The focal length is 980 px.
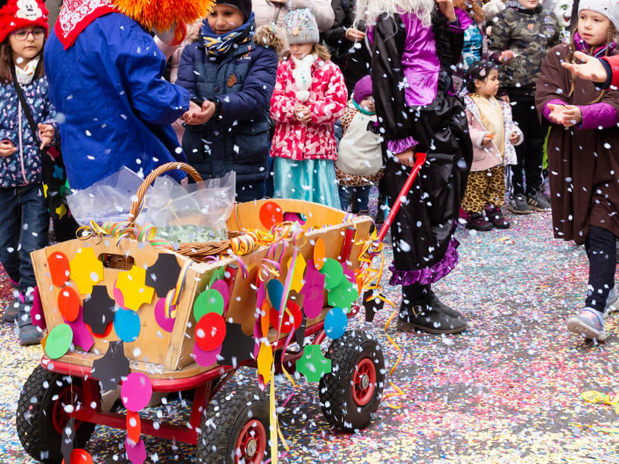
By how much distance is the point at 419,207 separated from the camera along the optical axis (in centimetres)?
514

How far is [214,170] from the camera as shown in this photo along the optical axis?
542cm

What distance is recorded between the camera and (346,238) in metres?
3.84

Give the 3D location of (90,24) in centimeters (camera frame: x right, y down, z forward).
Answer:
(-89, -85, 401)

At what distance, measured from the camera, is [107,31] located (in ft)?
13.0

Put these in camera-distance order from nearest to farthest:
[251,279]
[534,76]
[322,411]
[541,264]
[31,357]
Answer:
[251,279] → [322,411] → [31,357] → [541,264] → [534,76]

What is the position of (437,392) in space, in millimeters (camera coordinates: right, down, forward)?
(566, 711, 4323)

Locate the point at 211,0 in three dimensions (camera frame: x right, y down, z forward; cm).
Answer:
(-42, -100, 426)

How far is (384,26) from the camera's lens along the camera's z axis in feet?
16.1

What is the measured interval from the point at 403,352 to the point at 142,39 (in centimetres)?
202

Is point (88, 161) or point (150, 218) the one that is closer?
point (150, 218)

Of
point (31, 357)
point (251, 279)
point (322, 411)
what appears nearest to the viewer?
point (251, 279)

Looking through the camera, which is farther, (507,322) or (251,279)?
(507,322)

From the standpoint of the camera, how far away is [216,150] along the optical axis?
537 cm

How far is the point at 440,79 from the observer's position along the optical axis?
5.03m

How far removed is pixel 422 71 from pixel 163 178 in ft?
6.35

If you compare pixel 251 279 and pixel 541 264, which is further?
pixel 541 264

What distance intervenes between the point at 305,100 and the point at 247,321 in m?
2.90

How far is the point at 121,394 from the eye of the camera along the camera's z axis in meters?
3.10

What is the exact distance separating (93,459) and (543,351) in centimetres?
236

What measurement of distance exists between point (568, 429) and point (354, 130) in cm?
368

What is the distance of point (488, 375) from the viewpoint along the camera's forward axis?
4534 millimetres

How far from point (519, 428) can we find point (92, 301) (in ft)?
5.79
